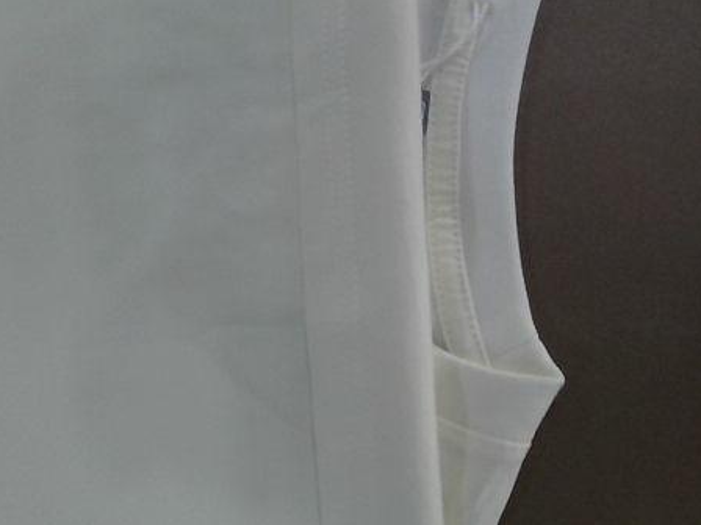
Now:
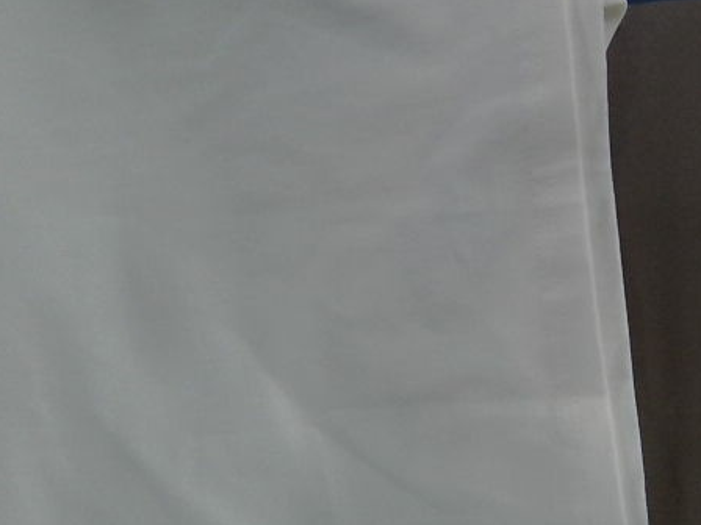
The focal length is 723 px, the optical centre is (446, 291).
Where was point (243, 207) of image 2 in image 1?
[140, 78]
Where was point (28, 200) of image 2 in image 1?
out of view
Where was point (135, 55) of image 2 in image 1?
out of view
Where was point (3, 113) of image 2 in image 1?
out of view
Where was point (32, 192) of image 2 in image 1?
out of view
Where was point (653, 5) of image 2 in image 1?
out of view
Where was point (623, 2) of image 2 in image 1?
out of view
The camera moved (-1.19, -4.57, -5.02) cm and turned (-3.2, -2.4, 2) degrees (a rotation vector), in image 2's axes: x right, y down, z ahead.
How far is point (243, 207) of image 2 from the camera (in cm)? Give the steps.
Same point in image 1: (140, 78)
Lens distortion: small
Corrected for the turn = (140, 78) rotated by (3.2, 2.4, -2) degrees = (162, 48)
Shift in y = 48 − 207 = -159 px
Pixels from centre = 48 − 291 = -243 px
Depth = (focal length × move down − pixels from centre × move ahead) / shift = (723 × (-4.57) − (-243) × (-5.02)) / (-159) = (-3304.11 − 1219.86) / (-159) = -4523.97 / (-159) = 28.5 cm
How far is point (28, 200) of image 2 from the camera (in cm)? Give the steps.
Same point in image 1: out of view, so can't triangulate
Estimated depth ≈ 29.7 cm
